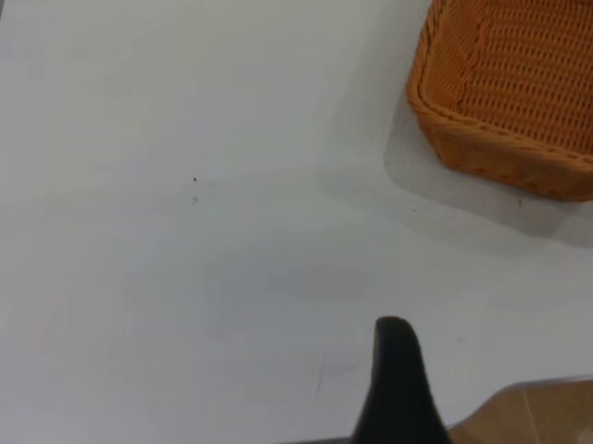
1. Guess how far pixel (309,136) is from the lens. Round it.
Around 52 centimeters.
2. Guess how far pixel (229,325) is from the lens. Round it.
Around 44 centimeters.
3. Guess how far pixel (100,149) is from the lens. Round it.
Around 53 centimeters.
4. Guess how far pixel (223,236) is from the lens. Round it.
Around 48 centimeters.
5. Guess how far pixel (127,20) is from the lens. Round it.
Around 61 centimeters.
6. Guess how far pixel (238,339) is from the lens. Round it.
Around 44 centimeters.
